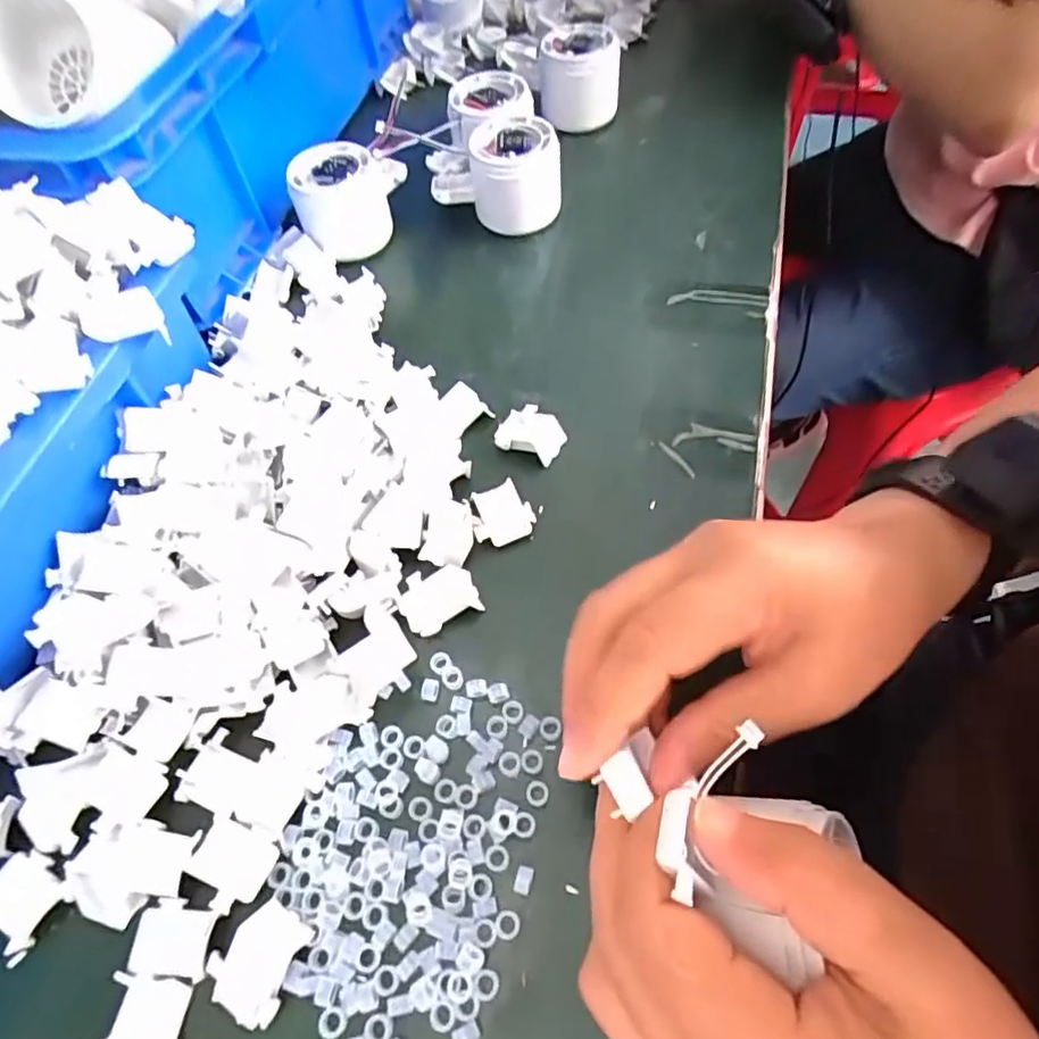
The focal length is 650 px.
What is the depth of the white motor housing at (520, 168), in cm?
42.2
